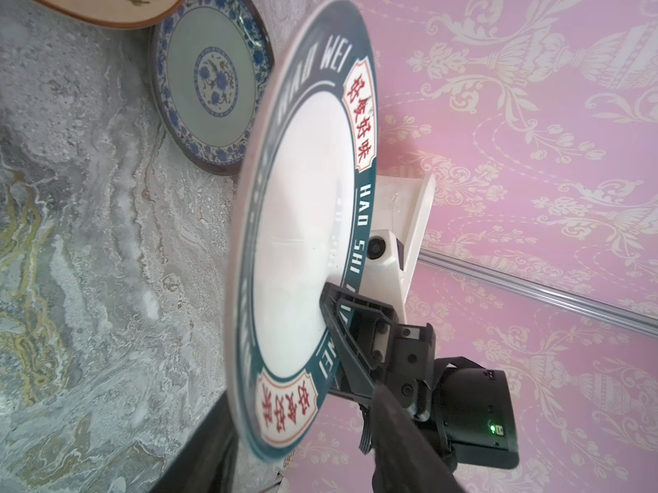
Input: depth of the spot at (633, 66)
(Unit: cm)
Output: Close to 40.1 cm.
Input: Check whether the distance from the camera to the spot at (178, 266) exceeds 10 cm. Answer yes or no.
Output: Yes.
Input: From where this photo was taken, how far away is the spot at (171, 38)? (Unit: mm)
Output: Somewhere near 200 mm.
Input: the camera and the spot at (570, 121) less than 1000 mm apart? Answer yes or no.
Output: Yes.
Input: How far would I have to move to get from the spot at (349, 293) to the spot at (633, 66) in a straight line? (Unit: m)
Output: Straight line: 0.510 m.
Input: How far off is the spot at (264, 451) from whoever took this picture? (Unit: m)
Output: Close to 0.088 m.
